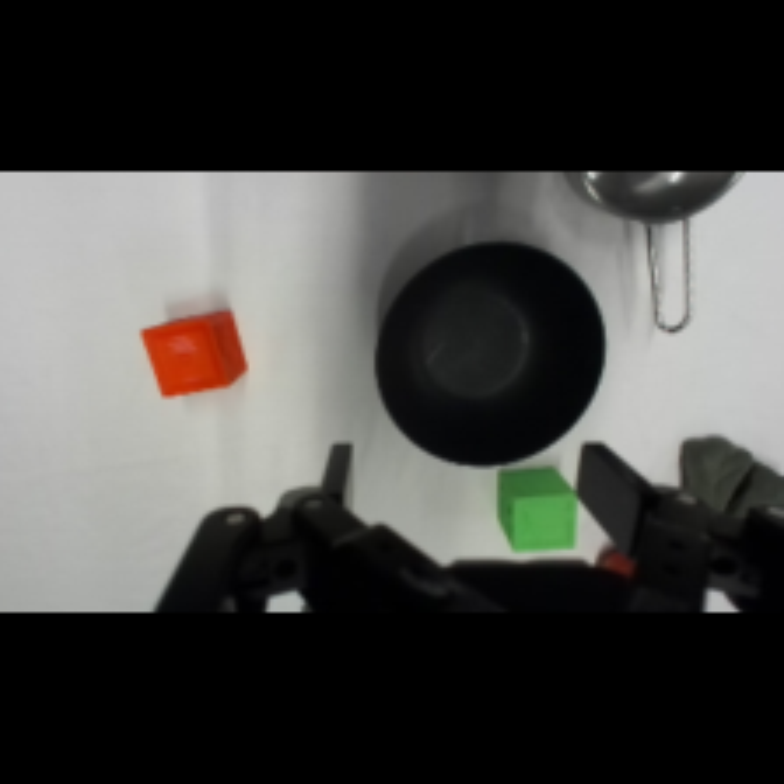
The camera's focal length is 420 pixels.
### Would you mind estimating how wide the black bowl @ <491, 355> is? (Unit: inches) Reply in plain English.
The breadth of the black bowl @ <491, 355> is about 6.8 inches.

